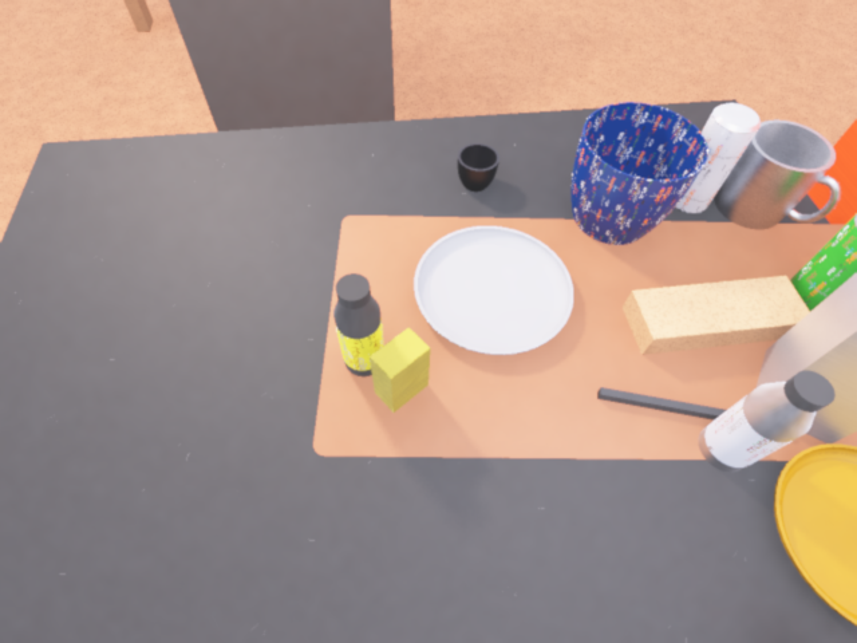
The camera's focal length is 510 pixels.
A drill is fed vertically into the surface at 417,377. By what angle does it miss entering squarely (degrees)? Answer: 90
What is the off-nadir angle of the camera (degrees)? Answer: 33
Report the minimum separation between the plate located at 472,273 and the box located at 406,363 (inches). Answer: 2
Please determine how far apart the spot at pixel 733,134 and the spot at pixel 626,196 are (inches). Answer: 6
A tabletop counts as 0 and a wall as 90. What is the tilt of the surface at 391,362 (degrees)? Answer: 0
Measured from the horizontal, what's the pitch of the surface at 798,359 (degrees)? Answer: 90
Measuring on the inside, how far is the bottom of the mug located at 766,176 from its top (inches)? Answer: 4
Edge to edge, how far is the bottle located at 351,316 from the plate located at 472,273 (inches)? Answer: 2
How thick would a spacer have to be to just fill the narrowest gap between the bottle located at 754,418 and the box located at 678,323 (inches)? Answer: 3
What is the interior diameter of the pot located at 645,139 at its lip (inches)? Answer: 5
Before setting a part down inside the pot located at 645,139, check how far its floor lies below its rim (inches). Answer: 5
